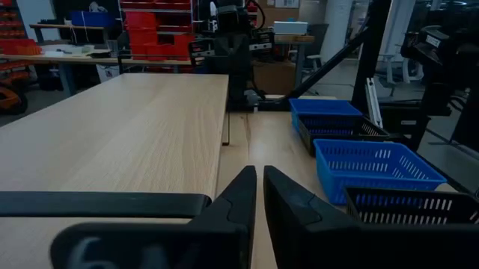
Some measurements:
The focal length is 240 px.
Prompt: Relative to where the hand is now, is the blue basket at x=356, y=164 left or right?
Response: right

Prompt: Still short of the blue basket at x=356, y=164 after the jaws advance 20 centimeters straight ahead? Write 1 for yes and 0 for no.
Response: 1

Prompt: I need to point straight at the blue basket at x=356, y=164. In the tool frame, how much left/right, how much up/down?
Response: right by 19.1 centimeters and down by 13.4 centimeters

